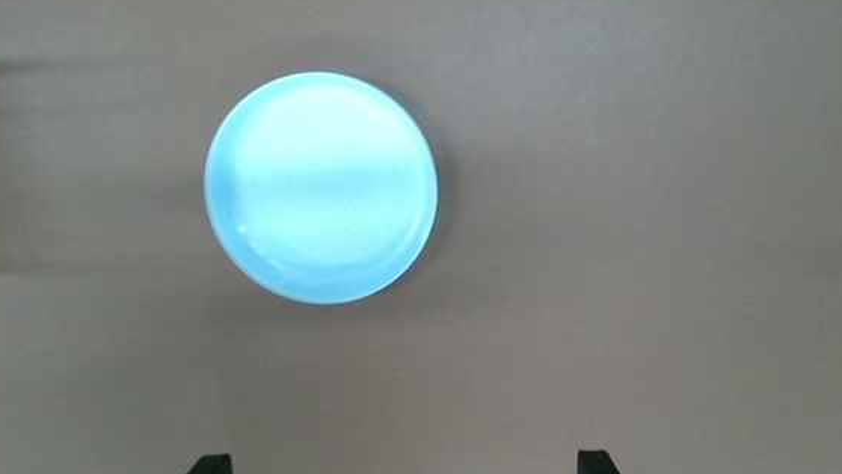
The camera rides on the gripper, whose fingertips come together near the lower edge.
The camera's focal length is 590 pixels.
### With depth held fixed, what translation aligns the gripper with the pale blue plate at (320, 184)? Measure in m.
left 0.09 m, up 0.08 m

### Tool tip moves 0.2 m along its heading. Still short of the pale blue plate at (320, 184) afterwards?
yes

